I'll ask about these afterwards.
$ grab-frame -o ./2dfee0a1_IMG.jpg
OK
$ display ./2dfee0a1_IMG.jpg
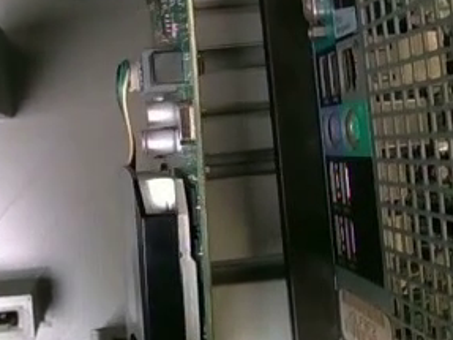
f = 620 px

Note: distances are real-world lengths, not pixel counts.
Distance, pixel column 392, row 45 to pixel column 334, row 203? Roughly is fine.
~70 mm
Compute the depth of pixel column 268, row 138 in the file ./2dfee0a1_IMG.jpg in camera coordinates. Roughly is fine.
~236 mm
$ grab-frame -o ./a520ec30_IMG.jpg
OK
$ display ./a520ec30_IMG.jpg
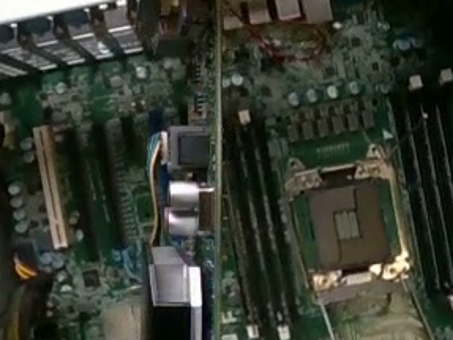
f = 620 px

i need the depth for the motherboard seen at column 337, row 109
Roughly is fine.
~442 mm
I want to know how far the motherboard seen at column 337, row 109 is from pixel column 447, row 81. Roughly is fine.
~71 mm
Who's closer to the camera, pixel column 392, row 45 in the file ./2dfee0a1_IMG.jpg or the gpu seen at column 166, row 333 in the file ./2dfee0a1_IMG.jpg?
the gpu seen at column 166, row 333 in the file ./2dfee0a1_IMG.jpg
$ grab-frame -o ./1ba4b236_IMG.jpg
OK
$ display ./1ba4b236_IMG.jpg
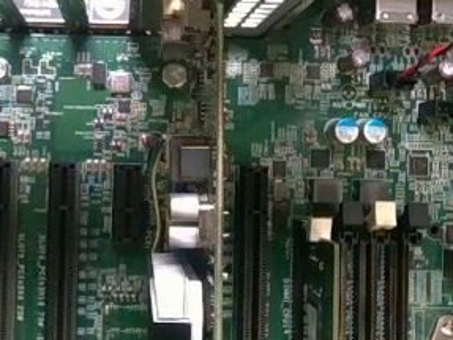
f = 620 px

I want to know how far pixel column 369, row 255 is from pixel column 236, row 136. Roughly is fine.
~57 mm
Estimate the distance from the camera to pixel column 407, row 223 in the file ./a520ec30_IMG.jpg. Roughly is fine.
~449 mm
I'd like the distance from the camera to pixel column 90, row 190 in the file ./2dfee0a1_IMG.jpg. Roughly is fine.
~220 mm
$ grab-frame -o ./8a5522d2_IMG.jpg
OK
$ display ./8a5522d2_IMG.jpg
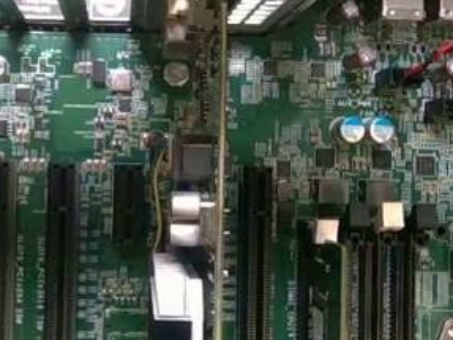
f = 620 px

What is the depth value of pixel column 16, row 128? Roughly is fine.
~191 mm
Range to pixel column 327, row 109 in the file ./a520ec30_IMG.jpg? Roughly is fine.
~441 mm
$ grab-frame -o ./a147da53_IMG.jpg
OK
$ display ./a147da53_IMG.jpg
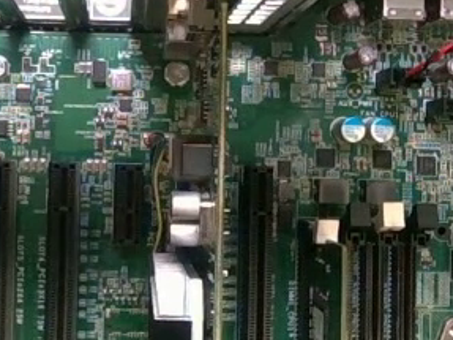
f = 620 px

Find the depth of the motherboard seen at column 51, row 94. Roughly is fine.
~193 mm
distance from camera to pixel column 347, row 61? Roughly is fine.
~210 mm
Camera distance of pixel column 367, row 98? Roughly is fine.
~212 mm
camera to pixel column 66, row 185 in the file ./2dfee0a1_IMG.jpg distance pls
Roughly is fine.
~218 mm
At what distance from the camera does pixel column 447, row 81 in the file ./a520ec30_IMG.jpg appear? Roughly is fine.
~429 mm
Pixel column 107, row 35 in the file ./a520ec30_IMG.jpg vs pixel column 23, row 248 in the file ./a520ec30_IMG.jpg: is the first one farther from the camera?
no
